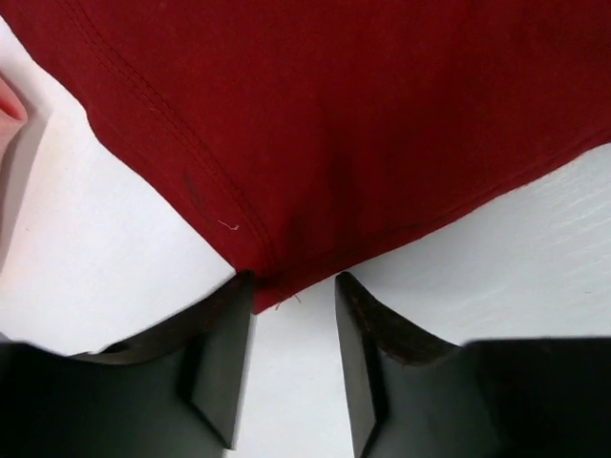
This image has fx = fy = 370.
| measured depth of the spot at (x=44, y=87) | 154 millimetres |
| the spot at (x=168, y=115) camera depth | 138 millimetres |
| the spot at (x=514, y=322) depth from viewpoint | 135 millimetres |
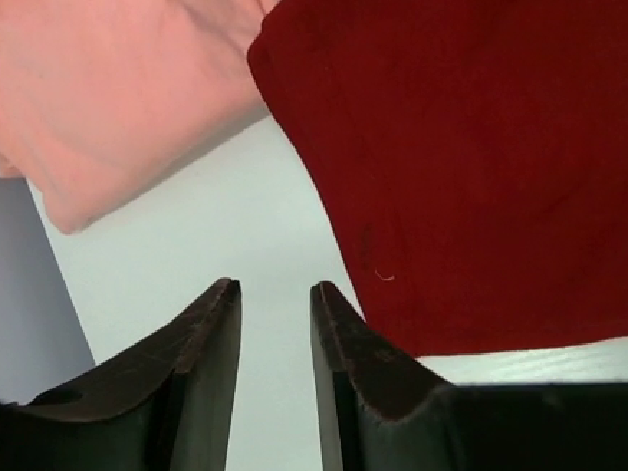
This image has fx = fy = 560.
| measured depth of the spot at (x=117, y=343) | 389 millimetres |
| the spot at (x=230, y=450) camera depth | 356 millimetres |
| the spot at (x=187, y=184) depth from viewpoint | 326 millimetres |
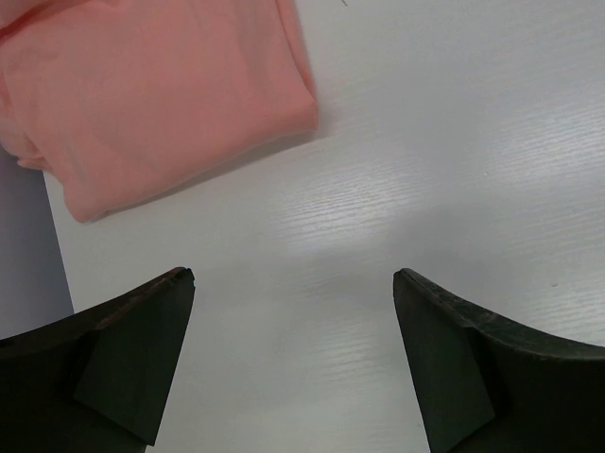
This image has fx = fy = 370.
| measured depth of the spot at (x=478, y=346) | 76 millimetres |
| the spot at (x=529, y=186) camera depth | 225 millimetres |
| the spot at (x=350, y=347) depth from viewpoint | 257 millimetres |
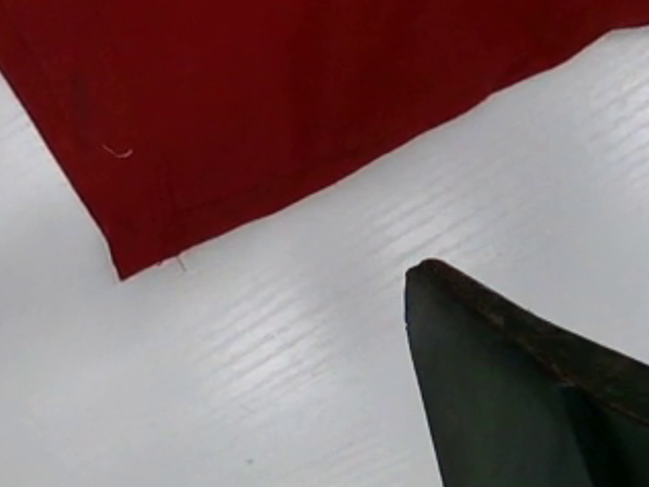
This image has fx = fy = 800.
| measured depth of the spot at (x=70, y=41) | 241 millimetres |
| the spot at (x=275, y=312) camera depth | 269 millimetres |
| the spot at (x=80, y=201) depth from viewpoint | 257 millimetres |
